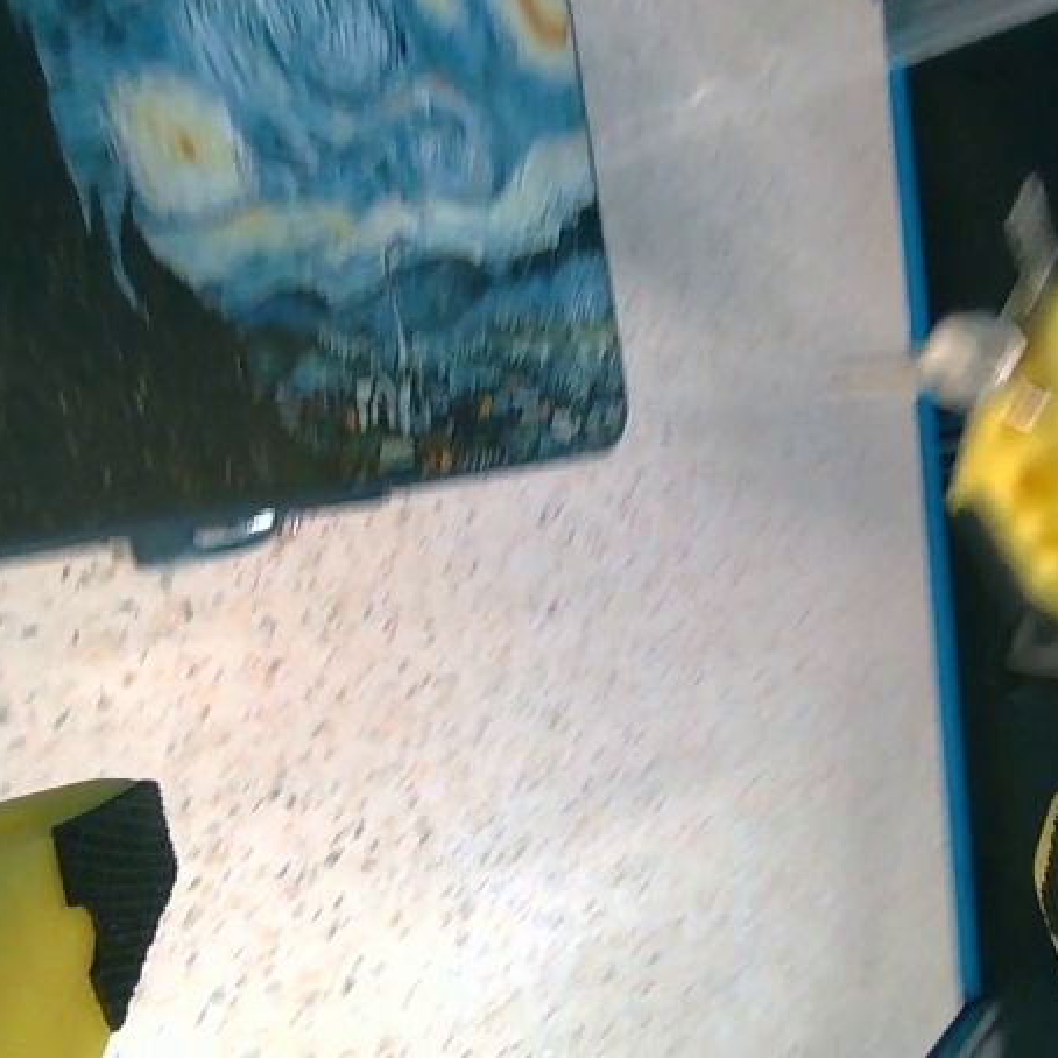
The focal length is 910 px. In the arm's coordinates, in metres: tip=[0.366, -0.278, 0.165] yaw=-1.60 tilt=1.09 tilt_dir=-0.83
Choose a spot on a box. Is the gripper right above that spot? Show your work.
Box: at (238, 245)
Where the gripper would land: (3, 748)
Gap right in the image ≈ -0.003 m
Gap up in the image ≈ 0.086 m
Image right, in the arm's axes = (cos(yaw), sin(yaw)) = (cos(-1.60), sin(-1.60)) = (-0.029, -1.000)
Image up, in the arm's axes = (-sin(yaw), cos(yaw)) = (1.000, -0.029)
Move = gap right * image right + gap up * image up = -0.003 * (-0.029, -1.000) + 0.086 * (1.000, -0.029) = (0.086, 0.001) m
Target = tip + move = (0.366, -0.278) + (0.086, 0.001) = (0.452, -0.277) m
Length of the move = sqrt(0.086^2 + 0.001^2) = 0.086 m
Lined up (within 0.02 m)? 0.086 >= 0.02, so no
